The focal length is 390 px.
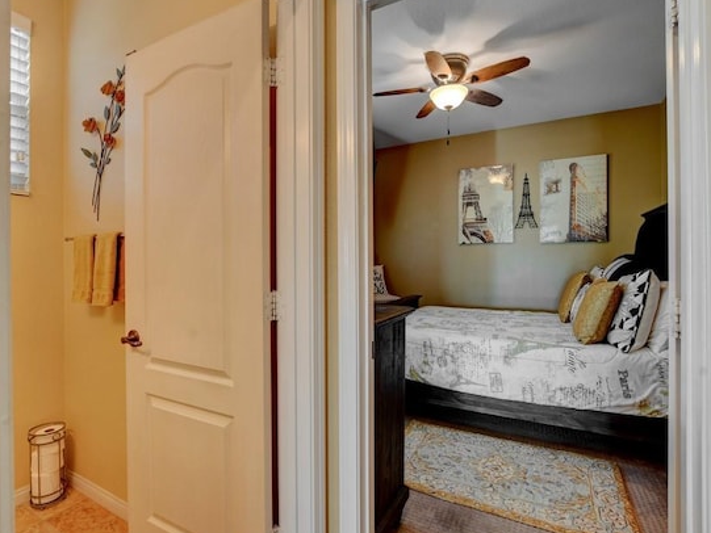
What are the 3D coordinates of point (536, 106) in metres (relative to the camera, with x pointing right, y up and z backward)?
(1.80, 1.60, -3.99)

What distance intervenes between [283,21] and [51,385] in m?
2.28

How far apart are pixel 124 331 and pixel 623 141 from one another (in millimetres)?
4767

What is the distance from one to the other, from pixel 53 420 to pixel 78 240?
3.61 feet

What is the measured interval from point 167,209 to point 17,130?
1.30 meters

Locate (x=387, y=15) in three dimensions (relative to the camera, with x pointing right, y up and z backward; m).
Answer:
(0.18, 1.53, -2.37)

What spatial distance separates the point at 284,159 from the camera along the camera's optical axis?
4.32ft

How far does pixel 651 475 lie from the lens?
2456 mm

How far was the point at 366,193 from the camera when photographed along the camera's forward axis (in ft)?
4.26

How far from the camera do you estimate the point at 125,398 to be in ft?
6.25

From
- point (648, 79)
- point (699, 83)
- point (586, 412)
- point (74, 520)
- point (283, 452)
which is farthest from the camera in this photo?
point (648, 79)

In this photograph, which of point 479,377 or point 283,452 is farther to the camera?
point 479,377

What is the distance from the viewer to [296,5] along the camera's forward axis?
1281 millimetres

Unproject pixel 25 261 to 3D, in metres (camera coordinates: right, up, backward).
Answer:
(-1.79, 0.03, -2.01)

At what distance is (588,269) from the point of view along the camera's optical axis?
4.29 m

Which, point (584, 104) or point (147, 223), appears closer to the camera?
point (147, 223)

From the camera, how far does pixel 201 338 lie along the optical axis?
141cm

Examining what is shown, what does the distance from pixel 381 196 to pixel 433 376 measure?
306 centimetres

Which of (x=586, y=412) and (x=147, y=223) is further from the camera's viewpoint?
(x=586, y=412)

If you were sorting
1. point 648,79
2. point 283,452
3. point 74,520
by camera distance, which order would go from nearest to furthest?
point 283,452 < point 74,520 < point 648,79

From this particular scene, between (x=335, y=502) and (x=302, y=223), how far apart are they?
94cm

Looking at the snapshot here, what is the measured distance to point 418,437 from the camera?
2926 mm

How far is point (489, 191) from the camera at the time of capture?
4.73 m
